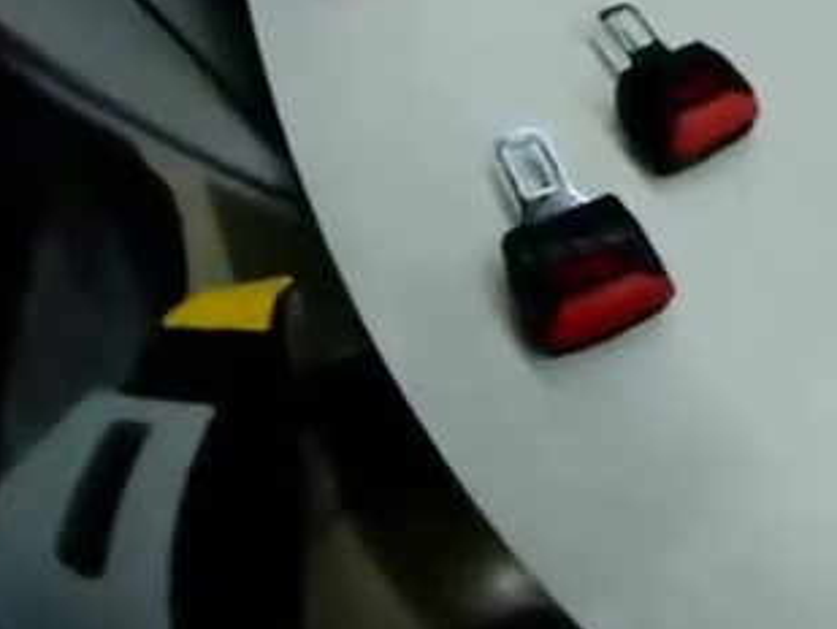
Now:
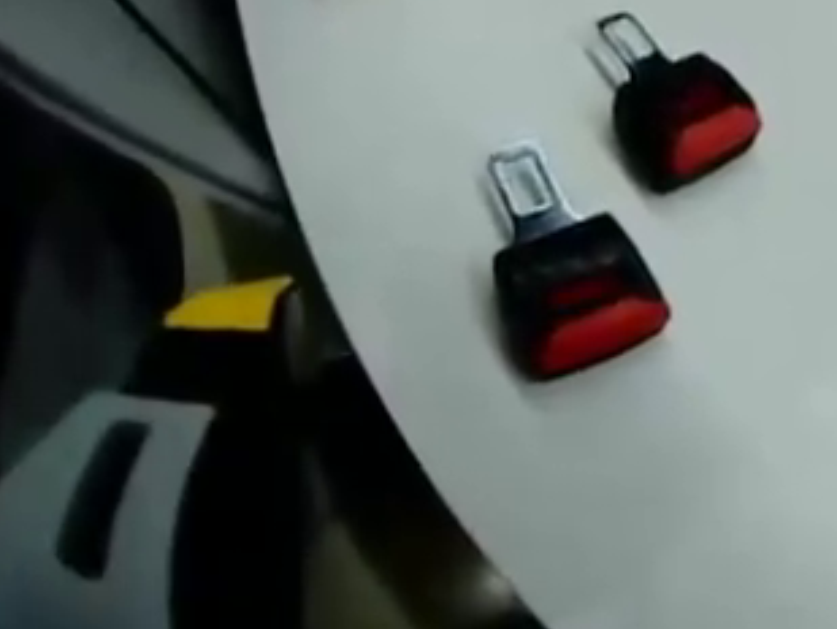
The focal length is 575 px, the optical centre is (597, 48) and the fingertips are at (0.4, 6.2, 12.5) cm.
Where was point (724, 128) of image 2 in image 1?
[723, 113]
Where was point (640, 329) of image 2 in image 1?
[646, 304]
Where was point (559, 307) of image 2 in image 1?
[566, 284]
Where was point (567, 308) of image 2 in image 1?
[574, 284]
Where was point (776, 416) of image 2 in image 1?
[778, 393]
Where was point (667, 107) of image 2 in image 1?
[668, 93]
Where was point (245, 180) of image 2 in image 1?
[257, 170]
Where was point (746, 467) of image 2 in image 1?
[750, 443]
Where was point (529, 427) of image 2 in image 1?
[541, 402]
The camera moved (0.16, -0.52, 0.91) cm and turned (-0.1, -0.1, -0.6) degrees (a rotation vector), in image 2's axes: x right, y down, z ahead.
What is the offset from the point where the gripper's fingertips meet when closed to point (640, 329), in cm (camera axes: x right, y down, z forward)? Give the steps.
Match in image 1: (646, 304)
Lens distortion: too large to triangulate
Depth ≈ 17.9 cm
Right of the camera ≈ 1.5 cm
Down from the camera ≈ 9.6 cm
Offset = (right, down, depth) - fingertips = (1.5, 9.6, 17.9) - (0.4, 6.2, 12.5) = (1.1, 3.4, 5.4) cm
Between the fingers? no
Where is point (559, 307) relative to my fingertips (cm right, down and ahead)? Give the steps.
Match in image 1: (566, 284)
Lens distortion: too large to triangulate
Depth ≈ 17.4 cm
Right of the camera ≈ -1.3 cm
Down from the camera ≈ 8.5 cm
Offset = (right, down, depth) - fingertips = (-1.3, 8.5, 17.4) - (0.4, 6.2, 12.5) = (-1.7, 2.3, 4.9) cm
Between the fingers? no
